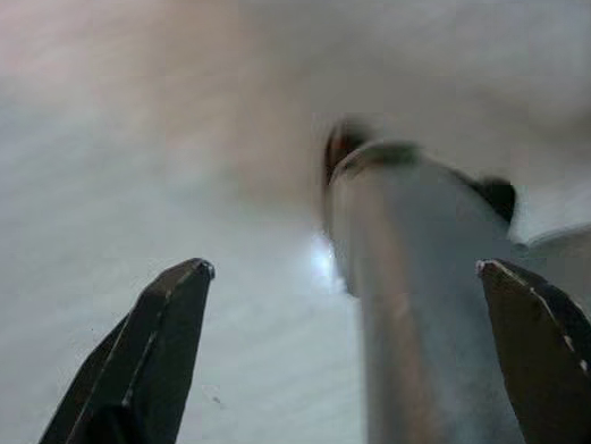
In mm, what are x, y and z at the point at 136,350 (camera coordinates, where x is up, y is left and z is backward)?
(-21, 26, -77)

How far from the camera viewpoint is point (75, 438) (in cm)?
6.5

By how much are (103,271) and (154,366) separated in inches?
23.85

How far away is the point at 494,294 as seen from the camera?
10.7 cm

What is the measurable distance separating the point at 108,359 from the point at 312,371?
23.94 inches

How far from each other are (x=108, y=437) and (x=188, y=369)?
0.028m

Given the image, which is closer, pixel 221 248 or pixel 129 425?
pixel 129 425

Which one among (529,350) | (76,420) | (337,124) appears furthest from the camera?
(337,124)

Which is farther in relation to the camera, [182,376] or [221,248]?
[221,248]

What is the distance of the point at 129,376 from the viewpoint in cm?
7.3

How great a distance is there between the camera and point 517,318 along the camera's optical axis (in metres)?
0.095

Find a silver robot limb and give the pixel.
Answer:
(424,306)

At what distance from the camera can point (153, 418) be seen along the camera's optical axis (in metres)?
0.078

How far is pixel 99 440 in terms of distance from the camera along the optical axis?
69mm

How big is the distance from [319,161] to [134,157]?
0.792 feet

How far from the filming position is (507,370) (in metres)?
0.098

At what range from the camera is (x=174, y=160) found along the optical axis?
610mm

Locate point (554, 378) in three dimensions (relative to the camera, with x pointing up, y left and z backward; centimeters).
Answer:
(-2.7, -4.5, -8.0)
